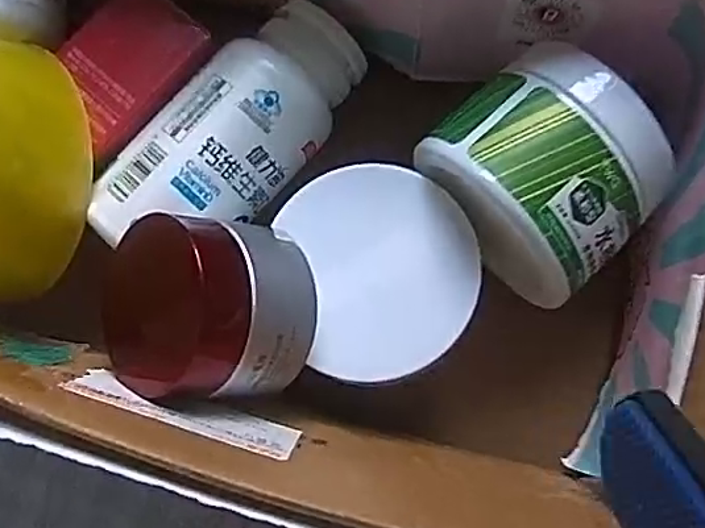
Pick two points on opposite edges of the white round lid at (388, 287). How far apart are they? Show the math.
Physical span ≈ 6.8 cm
Opposite edges: (356, 163), (411, 376)
Apparent span = sqrt((411 - 356)^2 + (376 - 163)^2) = 220 px
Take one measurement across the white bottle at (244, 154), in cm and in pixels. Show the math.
Physical span ≈ 4.9 cm
Opposite edges: (179, 91), (285, 194)
Apparent span = sqrt((285 - 179)^2 + (194 - 91)^2) = 148 px
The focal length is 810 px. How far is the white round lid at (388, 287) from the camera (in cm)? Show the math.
Depth = focal length * physical span / apparent span = 810 * 6.8 / 220 = 25.0 cm
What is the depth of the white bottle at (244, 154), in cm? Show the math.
Depth = focal length * physical span / apparent span = 810 * 4.9 / 148 = 26.8 cm
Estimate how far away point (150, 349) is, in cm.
22.3
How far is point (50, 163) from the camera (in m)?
0.247
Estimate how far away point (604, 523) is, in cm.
19.2
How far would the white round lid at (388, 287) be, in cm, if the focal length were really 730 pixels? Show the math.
Depth = focal length * physical span / apparent span = 730 * 6.8 / 220 = 22.6 cm
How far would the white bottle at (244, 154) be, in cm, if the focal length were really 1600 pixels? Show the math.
Depth = focal length * physical span / apparent span = 1600 * 4.9 / 148 = 53.0 cm
